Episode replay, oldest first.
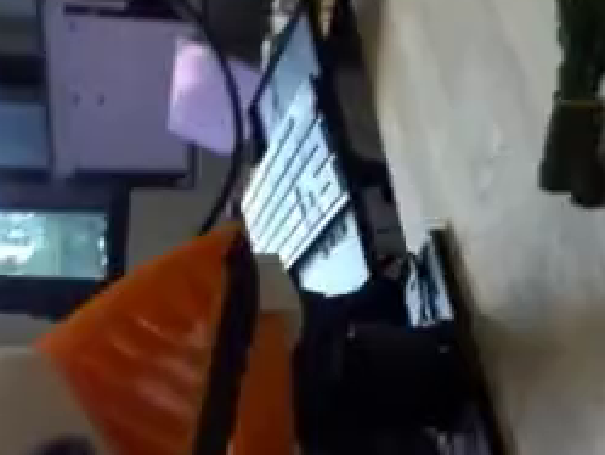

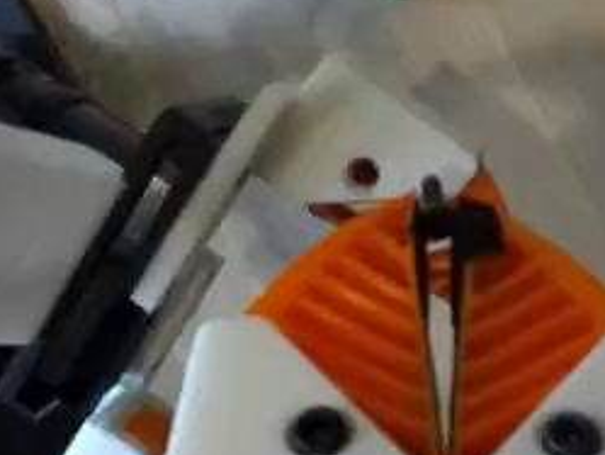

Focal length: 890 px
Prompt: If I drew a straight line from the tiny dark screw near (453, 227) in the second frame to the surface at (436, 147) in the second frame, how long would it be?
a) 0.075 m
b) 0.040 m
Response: a

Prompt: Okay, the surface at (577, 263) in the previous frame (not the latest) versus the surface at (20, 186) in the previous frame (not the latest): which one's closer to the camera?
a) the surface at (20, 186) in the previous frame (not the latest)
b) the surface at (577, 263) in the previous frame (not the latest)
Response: b

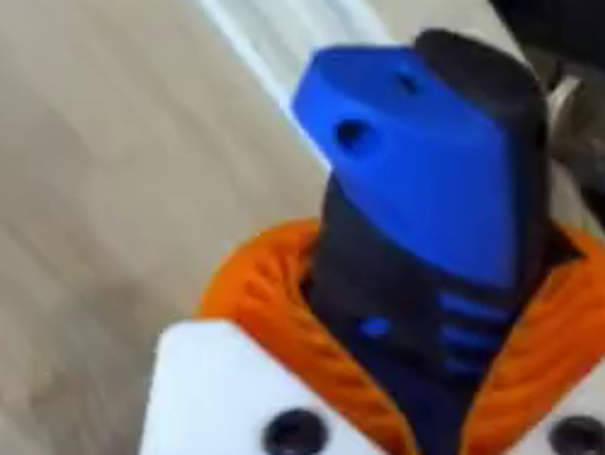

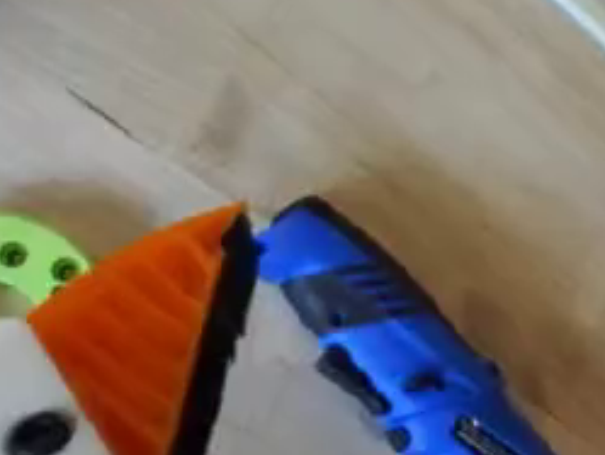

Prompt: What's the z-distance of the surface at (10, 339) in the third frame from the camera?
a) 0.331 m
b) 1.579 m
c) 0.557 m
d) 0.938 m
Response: a

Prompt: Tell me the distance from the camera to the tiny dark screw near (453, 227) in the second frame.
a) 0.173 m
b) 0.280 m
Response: a

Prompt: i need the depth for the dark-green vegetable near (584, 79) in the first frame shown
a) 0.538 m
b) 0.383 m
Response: b

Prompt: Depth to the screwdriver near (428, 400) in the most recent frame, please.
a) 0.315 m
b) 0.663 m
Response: a

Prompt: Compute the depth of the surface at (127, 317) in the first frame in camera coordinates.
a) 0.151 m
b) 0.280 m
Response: a

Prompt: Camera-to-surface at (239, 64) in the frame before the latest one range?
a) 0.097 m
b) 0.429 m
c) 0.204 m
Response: b

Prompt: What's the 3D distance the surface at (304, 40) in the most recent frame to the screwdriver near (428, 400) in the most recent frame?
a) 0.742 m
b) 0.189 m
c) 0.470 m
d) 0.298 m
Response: b

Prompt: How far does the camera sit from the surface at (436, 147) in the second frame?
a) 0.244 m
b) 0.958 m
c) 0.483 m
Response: a

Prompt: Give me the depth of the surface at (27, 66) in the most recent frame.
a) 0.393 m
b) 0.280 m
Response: a

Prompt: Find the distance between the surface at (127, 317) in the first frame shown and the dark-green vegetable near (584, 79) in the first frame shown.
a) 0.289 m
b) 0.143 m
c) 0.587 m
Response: a

